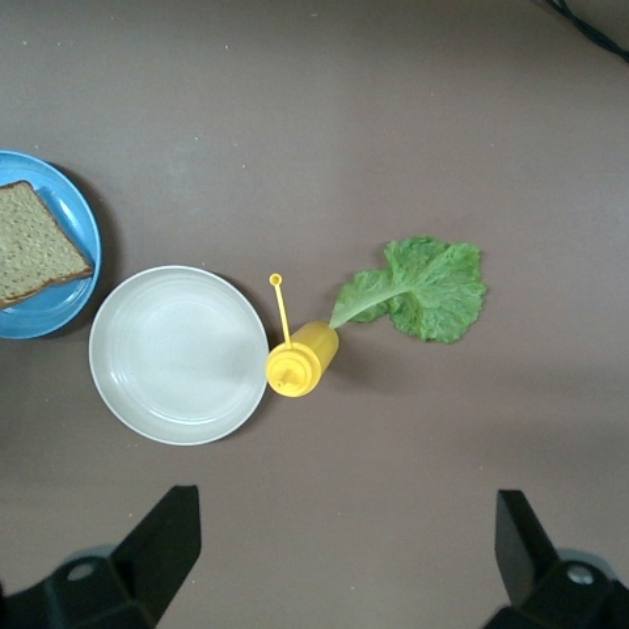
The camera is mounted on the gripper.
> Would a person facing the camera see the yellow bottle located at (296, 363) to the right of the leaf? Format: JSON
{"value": "yes"}
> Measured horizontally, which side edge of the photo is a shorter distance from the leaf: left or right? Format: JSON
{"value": "right"}
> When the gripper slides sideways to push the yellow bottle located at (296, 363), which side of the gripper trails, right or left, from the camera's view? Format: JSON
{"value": "right"}
